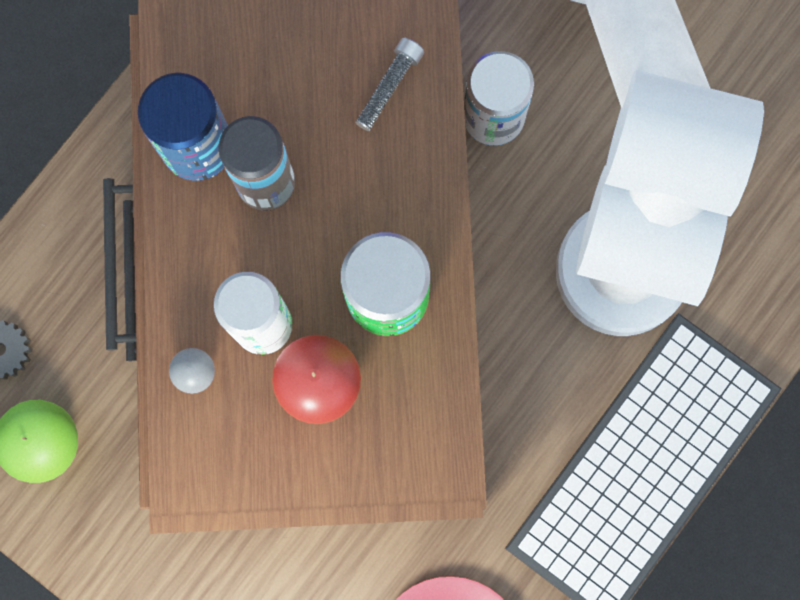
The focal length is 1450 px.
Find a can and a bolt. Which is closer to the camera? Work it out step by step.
Can: pixel (257, 162), depth ~ 118.8 cm
Bolt: pixel (390, 81), depth ~ 131.7 cm
Depths: 118.8 < 131.7
Answer: can
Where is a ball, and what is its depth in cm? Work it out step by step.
Pixel: (191, 370)
Opposite edges: (169, 370), (214, 370)
Size in the image = 214 - 169 = 45 px
Actual size ~ 3.9 cm
Distance = focal length * actual size / size in the image = 1450 * 3.9 / 45 = 125.7 cm
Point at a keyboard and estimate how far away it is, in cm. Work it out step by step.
Pixel: (644, 466)
Opposite edges: (557, 587), (730, 351)
Size in the image = sqrt((730 - 557)**2 + (587 - 351)**2) = 293 px
Actual size ~ 29.9 cm
Distance = focal length * actual size / size in the image = 1450 * 29.9 / 293 = 148.0 cm
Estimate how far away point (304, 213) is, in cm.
131.8
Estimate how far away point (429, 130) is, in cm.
132.8
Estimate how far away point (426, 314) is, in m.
1.30
